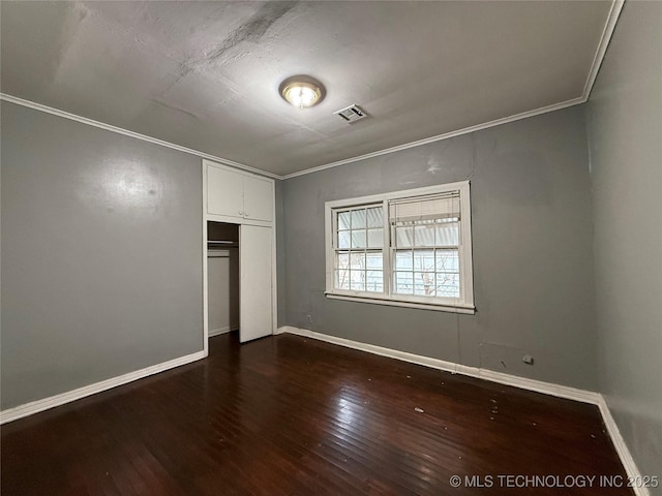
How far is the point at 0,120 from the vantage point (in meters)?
2.28

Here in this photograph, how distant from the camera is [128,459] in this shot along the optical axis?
1.83 meters

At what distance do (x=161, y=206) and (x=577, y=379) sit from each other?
4.68 m

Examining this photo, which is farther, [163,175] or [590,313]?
[163,175]

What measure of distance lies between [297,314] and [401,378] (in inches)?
86.7

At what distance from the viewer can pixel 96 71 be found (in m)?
2.03

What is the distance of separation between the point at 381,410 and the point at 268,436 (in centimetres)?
96

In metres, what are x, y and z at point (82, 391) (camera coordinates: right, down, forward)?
(-2.44, 1.40, 2.65)

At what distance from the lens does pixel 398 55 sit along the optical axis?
6.24 feet

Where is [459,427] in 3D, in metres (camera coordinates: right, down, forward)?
(1.00, 1.39, 2.10)

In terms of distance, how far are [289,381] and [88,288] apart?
225cm

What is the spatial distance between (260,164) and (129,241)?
2.04 meters

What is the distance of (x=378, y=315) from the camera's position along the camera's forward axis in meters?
3.72

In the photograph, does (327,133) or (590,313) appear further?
(327,133)

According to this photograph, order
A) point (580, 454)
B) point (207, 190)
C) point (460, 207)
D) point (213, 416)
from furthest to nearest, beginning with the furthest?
point (207, 190)
point (460, 207)
point (213, 416)
point (580, 454)

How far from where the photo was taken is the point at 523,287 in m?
2.72

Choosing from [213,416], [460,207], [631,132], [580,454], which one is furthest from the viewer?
[460,207]

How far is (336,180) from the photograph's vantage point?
4.20 meters

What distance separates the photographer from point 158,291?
3.22m

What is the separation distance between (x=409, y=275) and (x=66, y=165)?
388 centimetres

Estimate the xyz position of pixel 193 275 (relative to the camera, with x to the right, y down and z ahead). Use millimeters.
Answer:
(-1806, 361, 3568)

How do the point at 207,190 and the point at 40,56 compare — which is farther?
the point at 207,190

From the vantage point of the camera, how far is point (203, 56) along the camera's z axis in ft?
6.20
